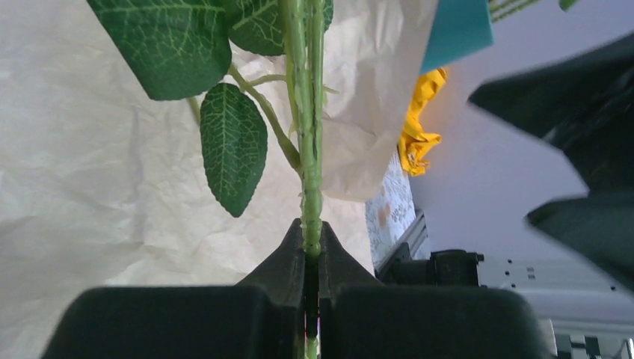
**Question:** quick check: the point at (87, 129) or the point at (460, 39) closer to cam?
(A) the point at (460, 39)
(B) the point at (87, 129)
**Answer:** B

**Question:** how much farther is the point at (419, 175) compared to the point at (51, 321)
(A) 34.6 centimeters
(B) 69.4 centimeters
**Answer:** B

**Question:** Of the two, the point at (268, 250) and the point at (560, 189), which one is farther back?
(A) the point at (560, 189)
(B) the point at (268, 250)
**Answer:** A

